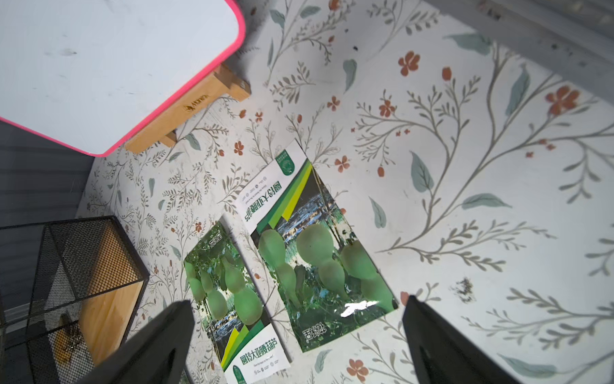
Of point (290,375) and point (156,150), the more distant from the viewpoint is point (156,150).
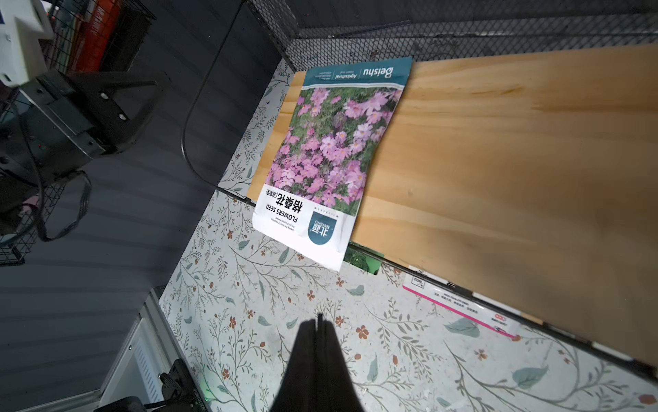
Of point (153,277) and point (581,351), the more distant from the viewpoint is point (153,277).
